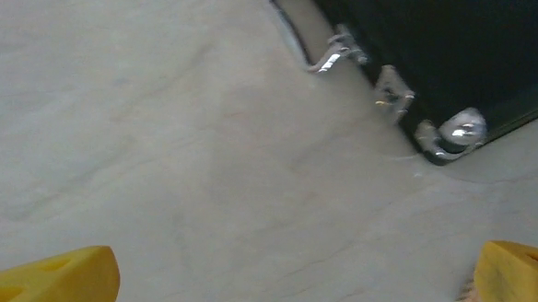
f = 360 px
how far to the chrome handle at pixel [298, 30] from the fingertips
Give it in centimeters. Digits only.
23.4
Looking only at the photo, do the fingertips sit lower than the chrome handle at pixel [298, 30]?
yes
